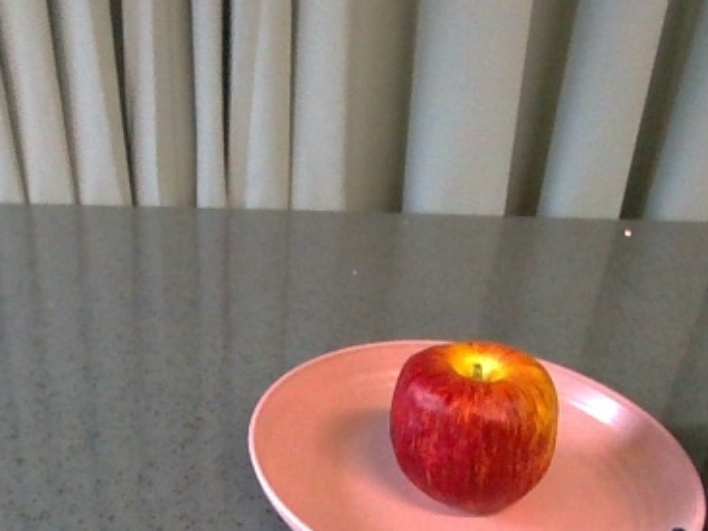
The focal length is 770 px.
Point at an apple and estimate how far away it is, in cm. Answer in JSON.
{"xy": [475, 402], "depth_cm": 30.2}
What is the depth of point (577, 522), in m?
0.330
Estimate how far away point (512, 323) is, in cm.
52.3
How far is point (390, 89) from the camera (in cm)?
69.6
